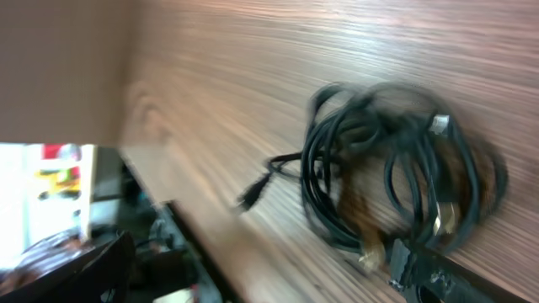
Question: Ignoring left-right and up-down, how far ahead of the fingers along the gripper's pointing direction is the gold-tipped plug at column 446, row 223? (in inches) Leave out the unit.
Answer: 2.9

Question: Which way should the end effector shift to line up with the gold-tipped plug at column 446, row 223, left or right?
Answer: right

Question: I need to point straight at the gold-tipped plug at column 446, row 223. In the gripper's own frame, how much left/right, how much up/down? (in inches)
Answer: 4.7 right, 1.9 down

